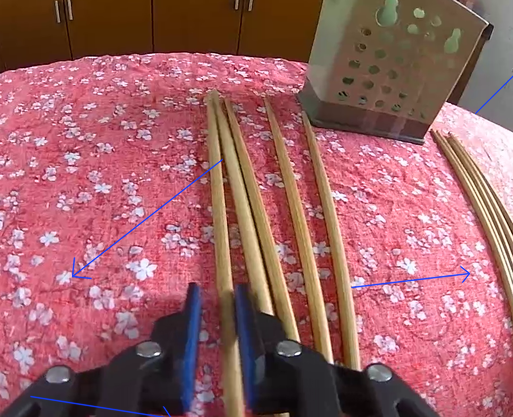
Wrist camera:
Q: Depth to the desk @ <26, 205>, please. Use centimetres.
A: ~13.8 cm
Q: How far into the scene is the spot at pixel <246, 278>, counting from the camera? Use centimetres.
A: ~13.9 cm
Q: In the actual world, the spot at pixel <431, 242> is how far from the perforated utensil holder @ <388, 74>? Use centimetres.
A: ~12.9 cm
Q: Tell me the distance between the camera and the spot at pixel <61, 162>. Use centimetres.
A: ~16.4 cm
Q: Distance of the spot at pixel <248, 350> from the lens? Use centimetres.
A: ~8.0 cm
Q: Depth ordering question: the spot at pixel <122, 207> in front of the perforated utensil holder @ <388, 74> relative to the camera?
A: yep
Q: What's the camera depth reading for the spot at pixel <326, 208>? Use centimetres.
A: ~17.3 cm
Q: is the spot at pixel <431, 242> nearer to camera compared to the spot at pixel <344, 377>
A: nope
